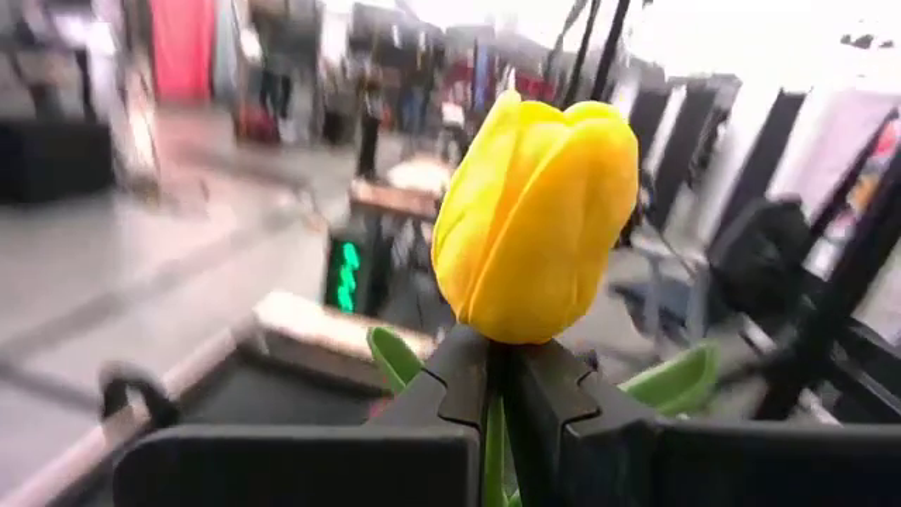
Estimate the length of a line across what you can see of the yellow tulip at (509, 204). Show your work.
Real size ~ 3.6 cm
Endpoints: (451, 179), (610, 248)
Apparent size = sqrt((610 - 451)**2 + (248 - 179)**2) = 173 px
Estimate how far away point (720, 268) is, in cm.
189.2
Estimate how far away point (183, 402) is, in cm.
56.5
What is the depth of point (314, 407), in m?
0.617
